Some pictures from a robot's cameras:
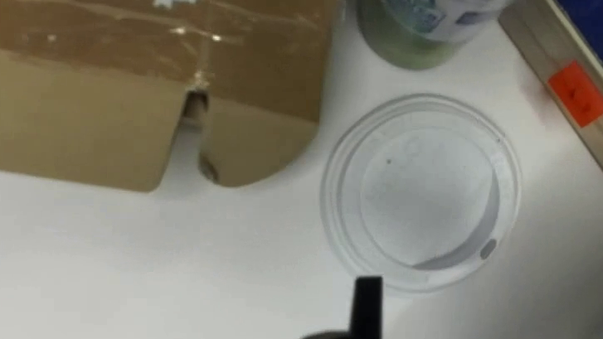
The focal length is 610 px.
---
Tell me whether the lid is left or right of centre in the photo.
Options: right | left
right

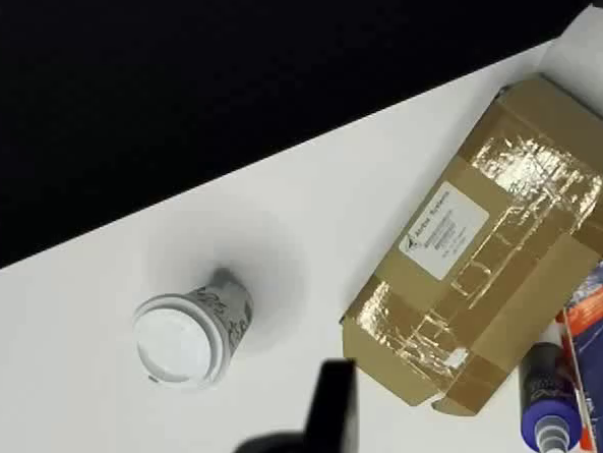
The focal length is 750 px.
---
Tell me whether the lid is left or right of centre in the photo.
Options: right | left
left

